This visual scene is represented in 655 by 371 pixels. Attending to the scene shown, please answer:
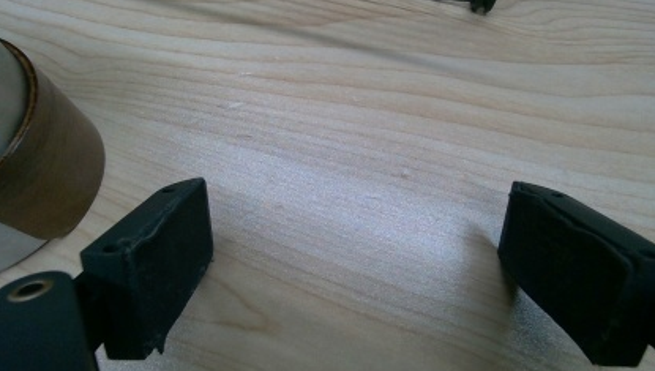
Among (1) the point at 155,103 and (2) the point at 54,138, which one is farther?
(1) the point at 155,103

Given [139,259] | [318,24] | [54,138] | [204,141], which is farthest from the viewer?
[318,24]

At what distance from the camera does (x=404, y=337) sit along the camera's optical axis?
90 millimetres

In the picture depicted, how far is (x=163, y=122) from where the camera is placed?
120mm

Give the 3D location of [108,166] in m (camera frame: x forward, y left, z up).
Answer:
(0.112, 0.072, 0.006)

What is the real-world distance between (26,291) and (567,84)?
6.64 inches

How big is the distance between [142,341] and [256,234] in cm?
4.5

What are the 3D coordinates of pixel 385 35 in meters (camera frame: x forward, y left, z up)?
(0.140, -0.024, 0.061)

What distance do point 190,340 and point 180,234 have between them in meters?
0.034

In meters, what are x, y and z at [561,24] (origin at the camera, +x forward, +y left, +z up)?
(0.145, -0.099, 0.068)

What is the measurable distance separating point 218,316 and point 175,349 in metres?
0.013

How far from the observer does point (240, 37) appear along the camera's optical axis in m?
0.139

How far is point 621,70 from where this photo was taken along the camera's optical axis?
13.3 cm

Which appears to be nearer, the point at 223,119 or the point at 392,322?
the point at 392,322

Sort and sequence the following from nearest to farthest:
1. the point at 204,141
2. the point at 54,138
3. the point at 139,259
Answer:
the point at 139,259, the point at 54,138, the point at 204,141

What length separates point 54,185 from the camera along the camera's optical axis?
0.093 m

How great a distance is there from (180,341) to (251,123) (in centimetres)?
7.1

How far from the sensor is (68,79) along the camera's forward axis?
0.129m

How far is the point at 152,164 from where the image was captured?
11.2 cm

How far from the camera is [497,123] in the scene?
121 millimetres

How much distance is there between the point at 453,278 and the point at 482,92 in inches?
2.82

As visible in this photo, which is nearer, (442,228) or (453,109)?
(442,228)

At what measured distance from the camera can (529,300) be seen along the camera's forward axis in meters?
0.094
